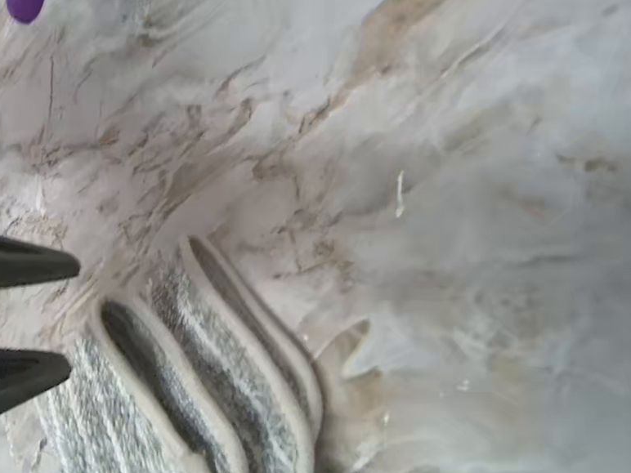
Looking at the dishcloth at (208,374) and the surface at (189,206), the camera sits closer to the dishcloth at (208,374).
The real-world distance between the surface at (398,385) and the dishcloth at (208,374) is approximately 76 mm.
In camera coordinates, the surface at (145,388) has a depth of 242 mm.
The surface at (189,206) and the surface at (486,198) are 137 mm apart.
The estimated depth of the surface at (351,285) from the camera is 225 mm.
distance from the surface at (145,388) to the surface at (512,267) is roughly 153 mm
